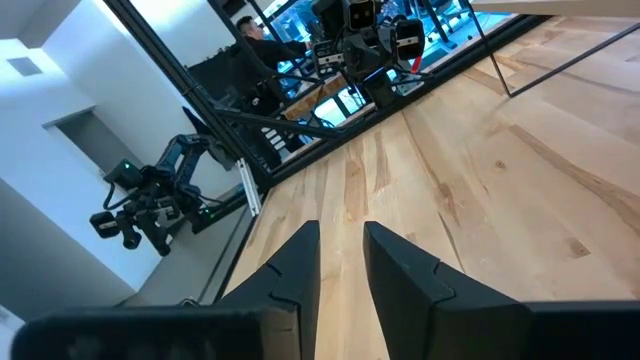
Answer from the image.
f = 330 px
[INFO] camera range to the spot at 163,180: 85cm
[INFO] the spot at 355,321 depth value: 32cm
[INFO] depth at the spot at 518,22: 66cm
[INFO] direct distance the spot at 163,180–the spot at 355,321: 70cm
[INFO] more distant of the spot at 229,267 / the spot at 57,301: The spot at 57,301
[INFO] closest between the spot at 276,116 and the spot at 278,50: The spot at 276,116
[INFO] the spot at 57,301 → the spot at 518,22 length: 449cm
